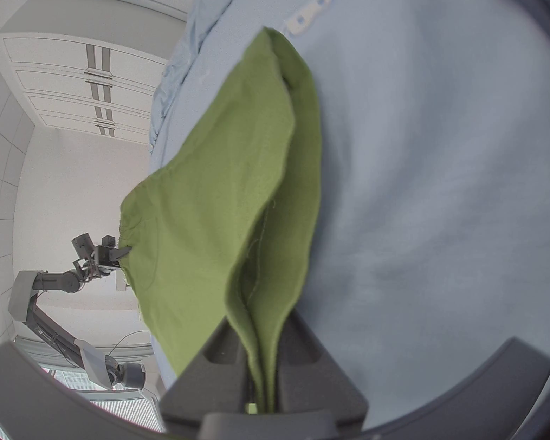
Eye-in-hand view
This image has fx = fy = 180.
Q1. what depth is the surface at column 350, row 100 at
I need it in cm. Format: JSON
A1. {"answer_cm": 6.3}

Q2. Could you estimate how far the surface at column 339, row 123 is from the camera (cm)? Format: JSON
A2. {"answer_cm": 6.6}

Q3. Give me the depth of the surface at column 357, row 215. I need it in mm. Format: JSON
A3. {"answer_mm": 62}

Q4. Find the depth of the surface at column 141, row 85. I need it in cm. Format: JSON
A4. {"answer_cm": 96.2}

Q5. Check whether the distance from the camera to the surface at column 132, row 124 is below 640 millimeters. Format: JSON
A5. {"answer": false}

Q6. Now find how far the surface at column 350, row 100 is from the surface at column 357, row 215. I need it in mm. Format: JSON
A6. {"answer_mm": 47}

